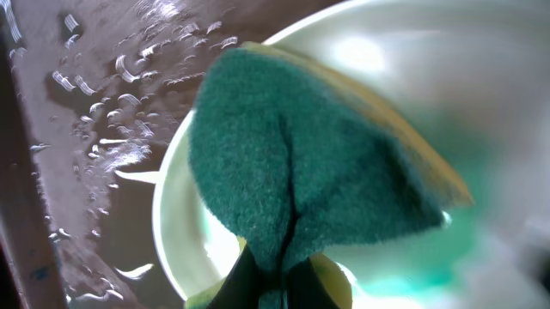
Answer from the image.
Q1. How far into the scene is the spot at [49, 170], counting from the camera (mm)?
A1. 141 millimetres

Q2. How far into the scene is the spot at [473, 285], counting from the camera (mm)?
A2. 147 millimetres

Q3. How far into the scene is the spot at [30, 40], counting from the camera (mm)?
A3. 114 millimetres

Q4. How far into the scene is the spot at [211, 260], counting from the camera (mm)?
A4. 162 millimetres

